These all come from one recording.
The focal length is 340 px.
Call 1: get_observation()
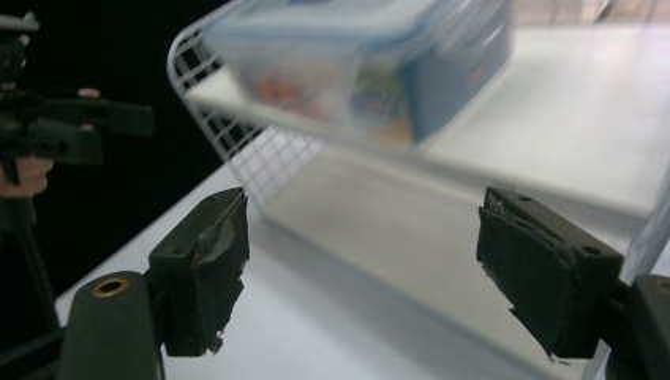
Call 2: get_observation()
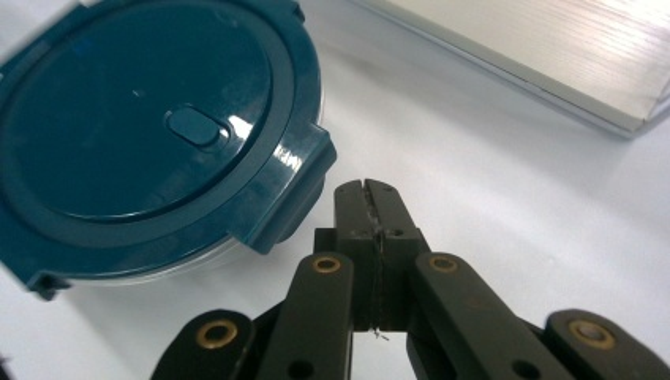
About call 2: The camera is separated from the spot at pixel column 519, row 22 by 212 mm.
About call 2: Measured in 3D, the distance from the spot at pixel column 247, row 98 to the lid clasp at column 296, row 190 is 43 mm.
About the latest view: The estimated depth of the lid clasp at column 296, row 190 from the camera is 126 mm.
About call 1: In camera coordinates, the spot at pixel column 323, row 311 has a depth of 364 mm.
